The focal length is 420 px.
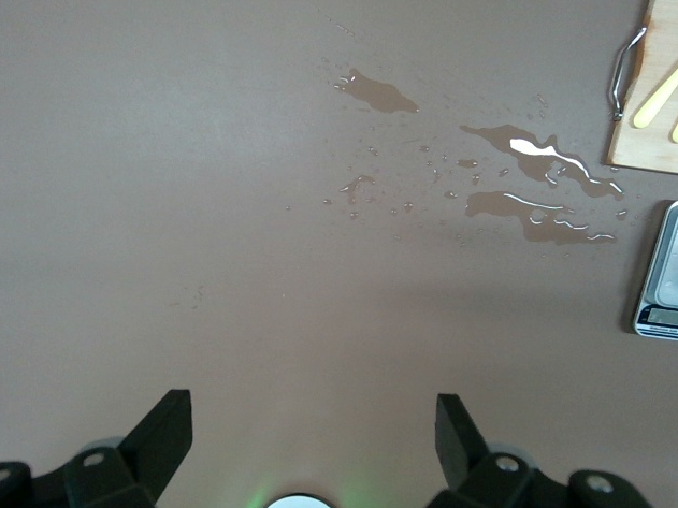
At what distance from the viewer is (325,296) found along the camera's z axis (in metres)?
0.636

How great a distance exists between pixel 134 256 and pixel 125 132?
0.181 metres

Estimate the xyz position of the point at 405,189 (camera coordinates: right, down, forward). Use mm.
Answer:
(96, -92, 599)

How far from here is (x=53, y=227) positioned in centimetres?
62.5

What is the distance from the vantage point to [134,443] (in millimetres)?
115

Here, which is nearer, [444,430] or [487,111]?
[444,430]

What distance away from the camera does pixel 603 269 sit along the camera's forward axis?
0.614 meters

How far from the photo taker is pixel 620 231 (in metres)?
0.602

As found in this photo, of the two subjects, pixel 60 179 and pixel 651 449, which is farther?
pixel 651 449

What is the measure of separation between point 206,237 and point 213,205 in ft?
0.163

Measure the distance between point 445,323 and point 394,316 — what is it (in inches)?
3.10

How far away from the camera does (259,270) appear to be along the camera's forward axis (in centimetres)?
63.0

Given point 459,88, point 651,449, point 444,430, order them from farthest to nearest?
point 651,449 → point 459,88 → point 444,430

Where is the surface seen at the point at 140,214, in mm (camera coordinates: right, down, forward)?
(-295, -59, 618)

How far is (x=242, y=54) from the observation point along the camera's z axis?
56.8 cm

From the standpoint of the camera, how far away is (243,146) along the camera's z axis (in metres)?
0.593

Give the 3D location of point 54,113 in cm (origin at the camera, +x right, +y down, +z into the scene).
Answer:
(-40.5, -20.0, 59.1)

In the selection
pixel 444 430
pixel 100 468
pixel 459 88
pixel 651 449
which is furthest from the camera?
pixel 651 449

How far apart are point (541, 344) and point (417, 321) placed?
197 mm

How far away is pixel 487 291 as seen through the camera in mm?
626

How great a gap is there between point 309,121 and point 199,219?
0.216 m

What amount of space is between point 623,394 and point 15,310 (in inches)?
38.44

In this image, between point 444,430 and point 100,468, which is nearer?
point 100,468
